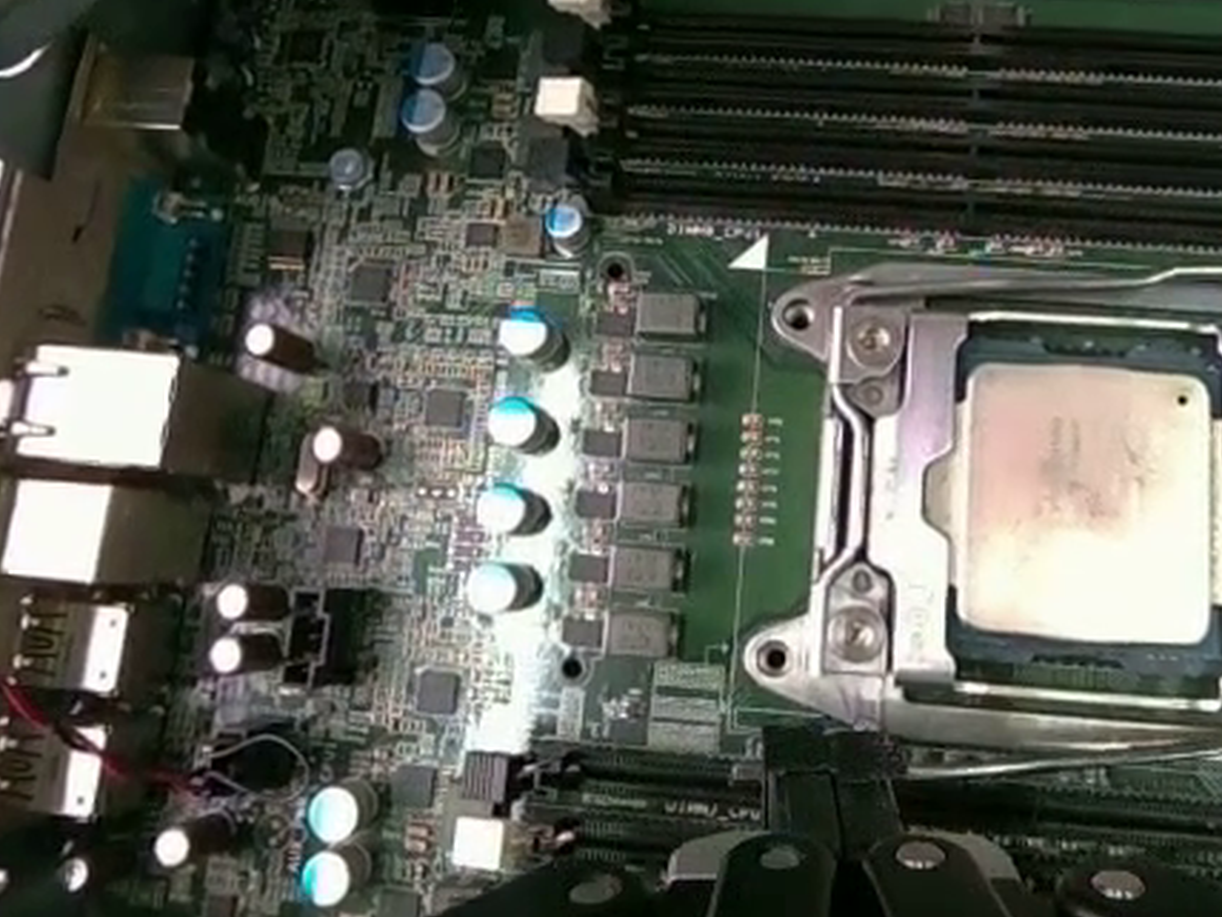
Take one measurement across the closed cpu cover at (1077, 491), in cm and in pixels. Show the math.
True size ≈ 7.7 cm
Edges: (1077, 275), (1077, 764)
Size in the image = 764 - 275 = 489 px
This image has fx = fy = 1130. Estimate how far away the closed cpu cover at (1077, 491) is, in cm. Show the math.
Depth = focal length × true size / size in the image = 1130 × 7.7 / 489 = 17.8 cm
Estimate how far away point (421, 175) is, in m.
0.20
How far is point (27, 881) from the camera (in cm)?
16.9
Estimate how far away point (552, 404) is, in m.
0.19
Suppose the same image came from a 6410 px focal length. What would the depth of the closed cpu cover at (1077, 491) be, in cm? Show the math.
Depth = focal length × true size / size in the image = 6410 × 7.7 / 489 = 100.9 cm
